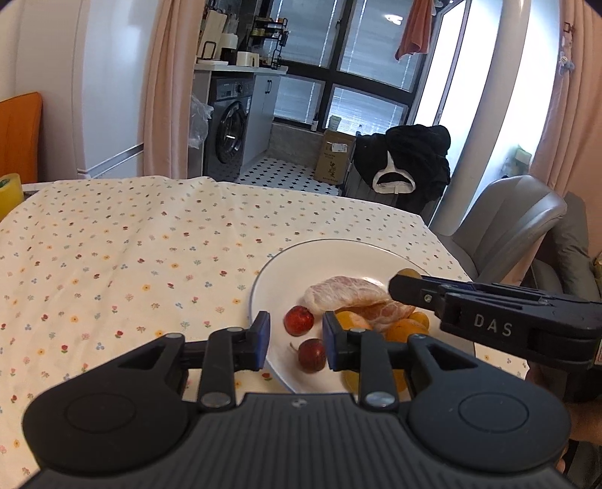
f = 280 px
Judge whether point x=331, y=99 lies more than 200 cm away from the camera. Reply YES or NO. YES
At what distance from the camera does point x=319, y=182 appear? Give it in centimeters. 243.2 cm
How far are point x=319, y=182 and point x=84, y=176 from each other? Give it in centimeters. 198.2 cm
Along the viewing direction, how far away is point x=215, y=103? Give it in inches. 53.3 in
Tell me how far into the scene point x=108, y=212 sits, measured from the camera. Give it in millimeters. 317 mm
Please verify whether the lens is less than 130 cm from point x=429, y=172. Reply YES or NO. YES
